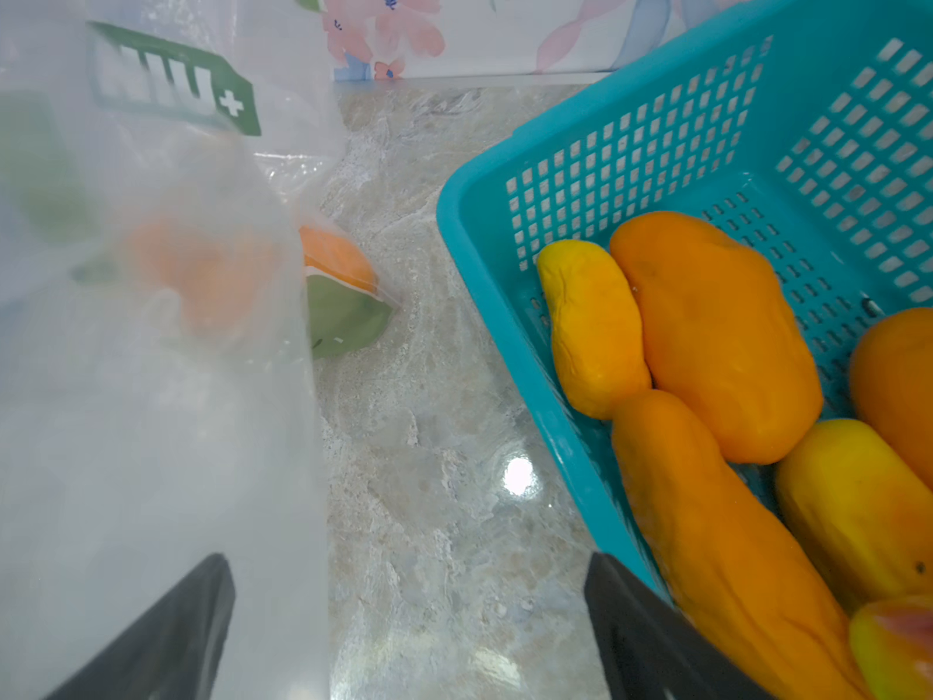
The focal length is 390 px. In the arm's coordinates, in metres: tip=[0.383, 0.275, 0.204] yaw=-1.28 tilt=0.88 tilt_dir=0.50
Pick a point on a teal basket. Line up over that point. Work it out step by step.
Teal basket: at (807, 125)
Going straight down, the gripper lands at: (483, 543)
Offset right in the picture ≈ 0.225 m
Offset up in the picture ≈ 0.236 m
Picture right, in the arm's axes = (cos(yaw), sin(yaw)) = (cos(-1.28), sin(-1.28)) = (0.287, -0.958)
Picture up, in the arm's axes = (-sin(yaw), cos(yaw)) = (0.958, 0.287)
Move = offset right × picture right + offset up × picture up = 0.225 × (0.287, -0.958) + 0.236 × (0.958, 0.287) = (0.291, -0.148) m
New position = tip + move = (0.383, 0.275) + (0.291, -0.148) = (0.674, 0.127) m
Length of the move = √(0.291² + (-0.148)²) = 0.326 m
Already lined up (within 0.02 m)? 0.326 ≥ 0.02, so no
